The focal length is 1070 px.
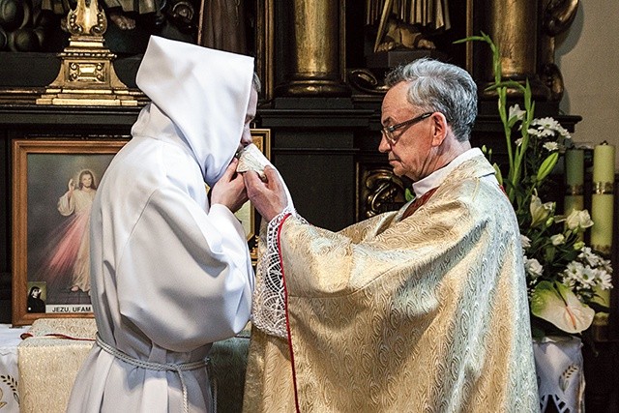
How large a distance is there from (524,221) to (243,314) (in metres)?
1.91

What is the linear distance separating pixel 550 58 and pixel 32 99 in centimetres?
272

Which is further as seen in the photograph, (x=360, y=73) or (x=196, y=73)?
(x=360, y=73)

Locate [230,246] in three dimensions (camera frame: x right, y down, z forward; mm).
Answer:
(-212, 107, 2879)

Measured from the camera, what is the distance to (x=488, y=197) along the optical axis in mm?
3141

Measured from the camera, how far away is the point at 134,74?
5363mm

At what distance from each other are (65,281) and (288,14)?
1706 millimetres

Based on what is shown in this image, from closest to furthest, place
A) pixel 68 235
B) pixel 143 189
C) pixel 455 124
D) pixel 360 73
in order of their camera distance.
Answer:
pixel 143 189
pixel 455 124
pixel 68 235
pixel 360 73

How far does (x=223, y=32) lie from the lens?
5.09 metres

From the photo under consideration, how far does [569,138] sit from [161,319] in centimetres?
287

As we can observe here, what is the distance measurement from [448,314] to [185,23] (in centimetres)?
302

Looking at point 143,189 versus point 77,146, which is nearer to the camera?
point 143,189

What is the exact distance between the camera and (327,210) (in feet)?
16.4

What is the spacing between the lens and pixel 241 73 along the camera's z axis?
297cm

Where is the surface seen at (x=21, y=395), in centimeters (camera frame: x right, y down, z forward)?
(-99, 65, 369)

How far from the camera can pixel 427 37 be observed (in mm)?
5539

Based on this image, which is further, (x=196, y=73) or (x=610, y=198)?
(x=610, y=198)

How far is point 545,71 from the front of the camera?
225 inches

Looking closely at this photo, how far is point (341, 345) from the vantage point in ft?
9.75

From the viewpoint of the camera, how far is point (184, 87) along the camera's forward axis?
291 centimetres

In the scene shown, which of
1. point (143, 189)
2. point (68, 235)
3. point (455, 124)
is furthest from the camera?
point (68, 235)

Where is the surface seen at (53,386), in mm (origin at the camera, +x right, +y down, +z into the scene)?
(-877, 617, 3670)

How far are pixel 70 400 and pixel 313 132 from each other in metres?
2.32
